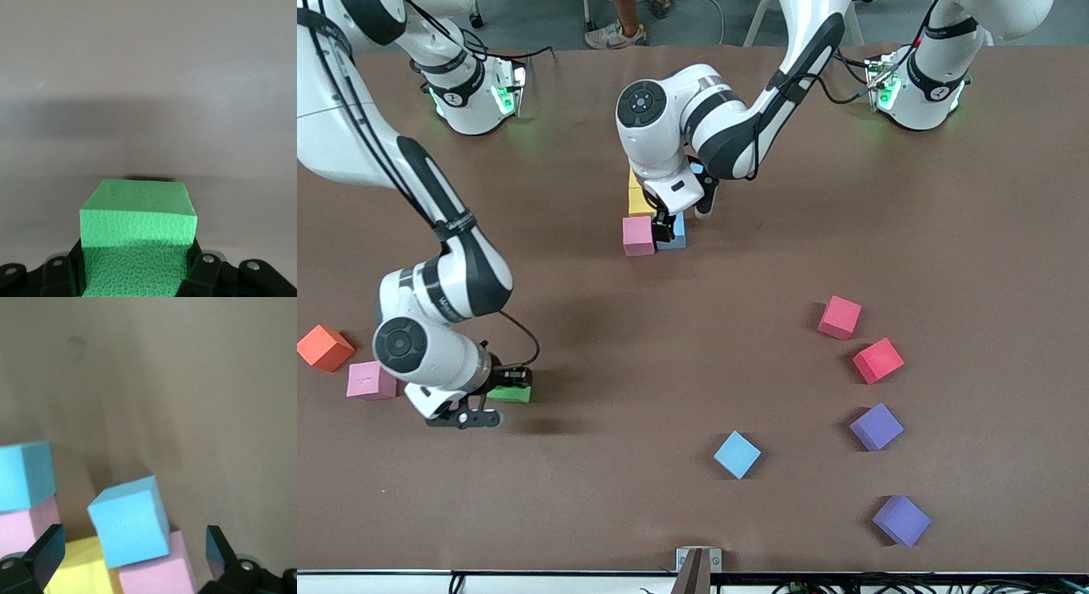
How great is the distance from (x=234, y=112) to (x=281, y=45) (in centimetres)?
5.8

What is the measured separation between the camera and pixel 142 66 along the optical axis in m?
0.180

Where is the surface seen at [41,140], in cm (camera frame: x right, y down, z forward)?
(-8.6, -0.6, 19.4)

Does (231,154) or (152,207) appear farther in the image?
(231,154)

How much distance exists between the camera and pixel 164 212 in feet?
0.391

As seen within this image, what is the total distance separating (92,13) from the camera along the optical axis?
0.576 ft

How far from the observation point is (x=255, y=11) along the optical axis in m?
0.169

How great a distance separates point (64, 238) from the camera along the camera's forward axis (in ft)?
0.683

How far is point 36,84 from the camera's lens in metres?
0.187

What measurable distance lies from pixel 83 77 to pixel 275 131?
0.505 ft

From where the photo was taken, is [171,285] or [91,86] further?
[91,86]

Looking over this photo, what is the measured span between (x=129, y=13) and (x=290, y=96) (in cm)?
13.5

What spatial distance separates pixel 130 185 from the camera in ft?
0.515

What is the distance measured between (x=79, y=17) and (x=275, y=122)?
166mm

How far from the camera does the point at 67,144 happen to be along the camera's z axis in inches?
7.63

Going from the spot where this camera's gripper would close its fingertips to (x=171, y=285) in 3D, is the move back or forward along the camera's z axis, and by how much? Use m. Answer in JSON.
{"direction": "back", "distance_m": 0.042}

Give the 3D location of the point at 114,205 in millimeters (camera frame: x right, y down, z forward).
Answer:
(-18, 30, 125)

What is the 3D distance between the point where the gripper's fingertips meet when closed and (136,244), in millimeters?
44

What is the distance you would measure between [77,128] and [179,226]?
11.5cm

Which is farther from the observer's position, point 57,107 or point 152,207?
point 57,107

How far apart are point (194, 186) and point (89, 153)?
0.088 m

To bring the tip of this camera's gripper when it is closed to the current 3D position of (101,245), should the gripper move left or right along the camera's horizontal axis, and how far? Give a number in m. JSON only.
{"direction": "left", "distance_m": 0.018}

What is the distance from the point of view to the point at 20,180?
20.2 centimetres

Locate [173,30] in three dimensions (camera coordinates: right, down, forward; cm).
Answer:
(1.8, -8.6, 17.4)

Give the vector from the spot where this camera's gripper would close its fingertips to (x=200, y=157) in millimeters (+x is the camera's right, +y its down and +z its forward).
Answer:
(47, -54, 25)
